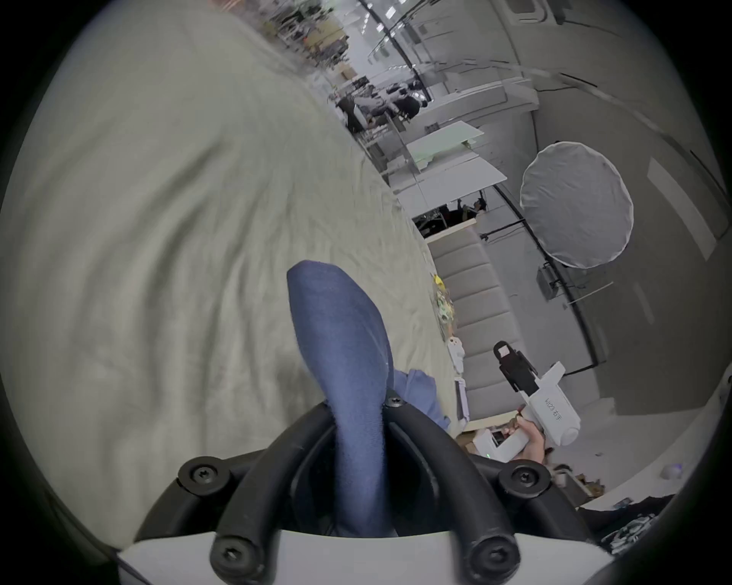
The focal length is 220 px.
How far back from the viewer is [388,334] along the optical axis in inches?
15.90

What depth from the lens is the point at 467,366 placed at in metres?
0.95

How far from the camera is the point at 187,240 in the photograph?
0.425 feet

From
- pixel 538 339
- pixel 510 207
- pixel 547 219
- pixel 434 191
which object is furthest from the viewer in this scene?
pixel 510 207

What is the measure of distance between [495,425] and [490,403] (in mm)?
112

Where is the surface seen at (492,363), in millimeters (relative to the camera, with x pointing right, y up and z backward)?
(601, -338, -894)

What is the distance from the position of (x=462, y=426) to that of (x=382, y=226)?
0.83 m

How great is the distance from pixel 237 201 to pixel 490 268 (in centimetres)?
124.1

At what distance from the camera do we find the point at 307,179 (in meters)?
0.33

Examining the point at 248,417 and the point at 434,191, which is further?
the point at 434,191

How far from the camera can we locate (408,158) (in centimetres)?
358.6

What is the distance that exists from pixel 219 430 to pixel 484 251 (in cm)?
137.5

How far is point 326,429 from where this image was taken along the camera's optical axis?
71mm

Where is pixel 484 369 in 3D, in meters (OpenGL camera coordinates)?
(0.567, -0.364, -0.902)

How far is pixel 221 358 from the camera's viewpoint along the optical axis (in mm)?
132

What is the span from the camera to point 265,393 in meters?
0.15

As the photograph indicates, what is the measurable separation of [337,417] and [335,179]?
18.63 inches

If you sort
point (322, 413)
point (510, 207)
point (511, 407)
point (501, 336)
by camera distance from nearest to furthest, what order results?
1. point (322, 413)
2. point (511, 407)
3. point (501, 336)
4. point (510, 207)

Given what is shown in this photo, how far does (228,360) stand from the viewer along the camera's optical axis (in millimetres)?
137

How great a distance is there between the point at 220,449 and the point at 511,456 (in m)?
0.41

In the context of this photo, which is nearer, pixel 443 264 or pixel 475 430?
pixel 475 430

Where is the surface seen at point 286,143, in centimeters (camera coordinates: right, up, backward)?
(-13.7, 25.8, -30.0)

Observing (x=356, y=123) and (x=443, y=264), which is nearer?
(x=443, y=264)
